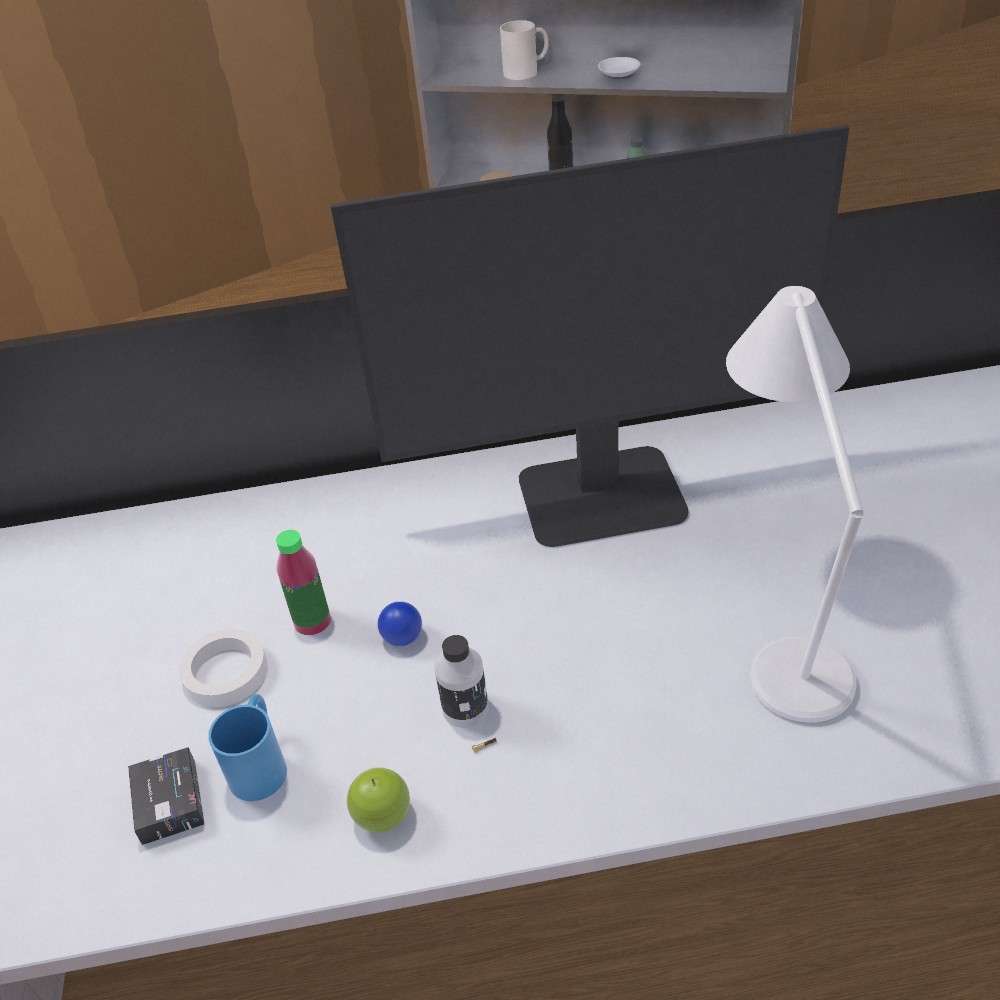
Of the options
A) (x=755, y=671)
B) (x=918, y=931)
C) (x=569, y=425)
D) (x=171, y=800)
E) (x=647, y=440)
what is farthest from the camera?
(x=918, y=931)

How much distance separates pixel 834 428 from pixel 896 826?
113.6cm

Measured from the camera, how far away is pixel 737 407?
1.720 m

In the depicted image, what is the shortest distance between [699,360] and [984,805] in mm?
1076

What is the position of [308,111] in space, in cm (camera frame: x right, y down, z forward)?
(-59.0, -119.8, 333.8)

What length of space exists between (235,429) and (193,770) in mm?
542

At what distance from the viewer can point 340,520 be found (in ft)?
5.160

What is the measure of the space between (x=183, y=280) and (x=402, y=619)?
2.416 meters

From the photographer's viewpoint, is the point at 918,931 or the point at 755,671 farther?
the point at 918,931

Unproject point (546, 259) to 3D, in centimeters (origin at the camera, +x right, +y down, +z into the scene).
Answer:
(5.5, -28.6, 128.9)

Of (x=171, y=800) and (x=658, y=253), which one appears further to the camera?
(x=658, y=253)

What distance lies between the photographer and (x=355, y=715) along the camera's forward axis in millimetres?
1312

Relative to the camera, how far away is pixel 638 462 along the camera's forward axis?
160.0cm

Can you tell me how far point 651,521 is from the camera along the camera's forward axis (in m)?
1.506

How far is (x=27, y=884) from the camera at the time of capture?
1.178 metres

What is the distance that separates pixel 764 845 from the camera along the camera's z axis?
1.914m

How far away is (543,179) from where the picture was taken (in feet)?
4.008
